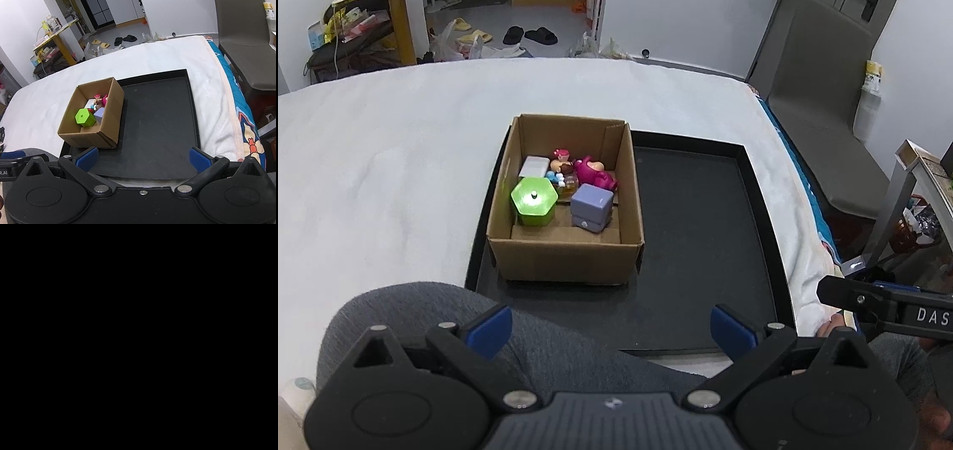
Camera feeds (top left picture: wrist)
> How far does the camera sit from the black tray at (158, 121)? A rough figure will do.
39 cm.
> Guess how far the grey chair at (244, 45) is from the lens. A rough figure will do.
54 cm.
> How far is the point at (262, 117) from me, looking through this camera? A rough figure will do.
52 cm.
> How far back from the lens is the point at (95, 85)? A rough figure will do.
45 cm.
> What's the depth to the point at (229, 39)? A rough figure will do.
59 cm.
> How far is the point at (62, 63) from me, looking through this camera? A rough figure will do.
152 cm.
